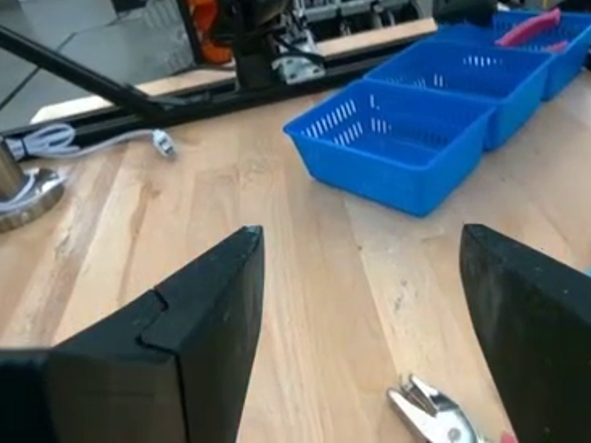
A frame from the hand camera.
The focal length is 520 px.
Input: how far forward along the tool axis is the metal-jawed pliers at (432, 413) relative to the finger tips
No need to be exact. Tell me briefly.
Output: 110 mm from the fingertips.
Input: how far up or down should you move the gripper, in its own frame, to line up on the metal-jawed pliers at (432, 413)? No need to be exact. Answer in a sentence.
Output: The gripper should go 166 mm down.
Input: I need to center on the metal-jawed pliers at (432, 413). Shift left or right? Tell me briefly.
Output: Looks like right.
